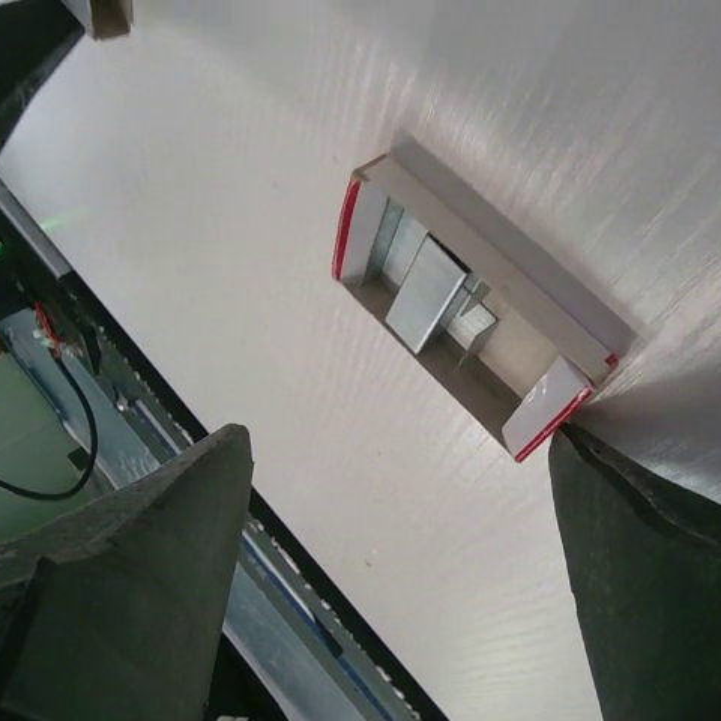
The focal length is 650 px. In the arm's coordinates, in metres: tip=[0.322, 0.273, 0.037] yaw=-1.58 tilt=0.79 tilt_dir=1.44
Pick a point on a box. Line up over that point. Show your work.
Box: pixel (497, 319)
Going straight down, the gripper lands at: (458, 388)
Gap right in the image: about 0.005 m
Gap up in the image: about 0.023 m
Image right, in the arm's axes = (cos(yaw), sin(yaw)) = (cos(-1.58), sin(-1.58)) = (-0.009, -1.000)
Image up, in the arm's axes = (-sin(yaw), cos(yaw)) = (1.000, -0.009)
Move = gap right * image right + gap up * image up = 0.005 * (-0.009, -1.000) + 0.023 * (1.000, -0.009) = (0.023, -0.005) m
Goal = tip + move = (0.322, 0.273) + (0.023, -0.005) = (0.345, 0.268) m
Length of the move = sqrt(0.023^2 + (-0.005)^2) = 0.024 m
Lined up to begin with (within 0.02 m)? 0.024 >= 0.02, so no
